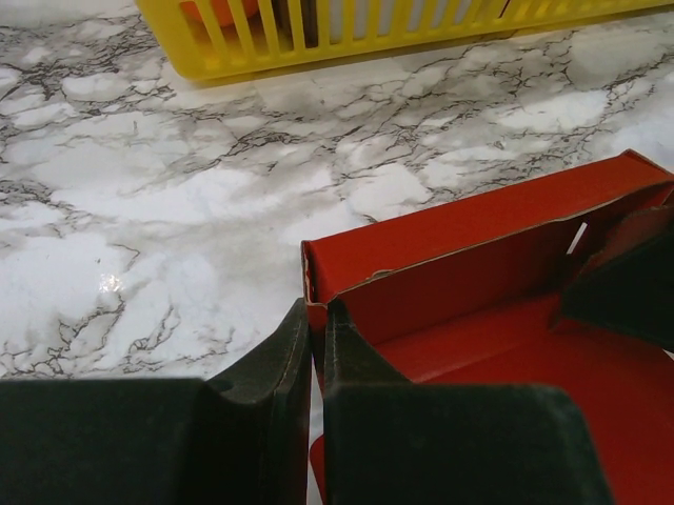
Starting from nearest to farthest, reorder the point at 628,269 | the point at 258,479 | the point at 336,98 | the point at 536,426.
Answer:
the point at 536,426
the point at 258,479
the point at 628,269
the point at 336,98

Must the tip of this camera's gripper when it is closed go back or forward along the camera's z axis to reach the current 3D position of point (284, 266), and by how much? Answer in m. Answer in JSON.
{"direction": "forward", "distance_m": 0.059}

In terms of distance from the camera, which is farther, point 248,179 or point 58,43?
point 58,43

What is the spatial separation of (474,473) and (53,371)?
0.699 ft

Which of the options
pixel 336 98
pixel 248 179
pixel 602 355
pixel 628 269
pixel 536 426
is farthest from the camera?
pixel 336 98

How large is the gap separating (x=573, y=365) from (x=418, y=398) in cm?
16.9

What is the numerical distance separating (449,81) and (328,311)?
0.646 feet

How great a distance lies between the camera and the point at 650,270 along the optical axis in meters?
0.13

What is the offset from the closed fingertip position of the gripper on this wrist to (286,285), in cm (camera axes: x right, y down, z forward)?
(-2.0, -0.5, 5.6)

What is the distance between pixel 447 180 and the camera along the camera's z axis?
23.1 centimetres

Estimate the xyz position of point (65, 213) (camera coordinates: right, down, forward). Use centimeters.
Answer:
(-14.5, -2.4, 21.6)

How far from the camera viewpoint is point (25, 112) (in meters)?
0.24

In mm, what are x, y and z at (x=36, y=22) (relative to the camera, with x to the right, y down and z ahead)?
(-197, -153, 266)

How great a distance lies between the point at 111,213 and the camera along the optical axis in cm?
21.6

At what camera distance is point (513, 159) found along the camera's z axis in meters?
0.24

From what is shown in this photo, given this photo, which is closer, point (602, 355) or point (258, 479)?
point (258, 479)

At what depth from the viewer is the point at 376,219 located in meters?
0.22

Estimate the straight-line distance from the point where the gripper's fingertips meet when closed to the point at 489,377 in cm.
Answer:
7.7

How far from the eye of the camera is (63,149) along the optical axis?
23.0 cm

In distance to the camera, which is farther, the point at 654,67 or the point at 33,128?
the point at 654,67

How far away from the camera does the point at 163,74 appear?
9.97 inches

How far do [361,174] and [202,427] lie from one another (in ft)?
0.68

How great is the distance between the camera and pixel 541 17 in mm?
257

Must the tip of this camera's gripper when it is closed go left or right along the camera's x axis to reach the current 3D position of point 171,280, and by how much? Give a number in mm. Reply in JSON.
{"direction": "left", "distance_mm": 77}

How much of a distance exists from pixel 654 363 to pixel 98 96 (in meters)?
0.32

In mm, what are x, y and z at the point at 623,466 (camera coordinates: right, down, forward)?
(106, 78, 153)

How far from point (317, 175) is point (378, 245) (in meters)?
0.12
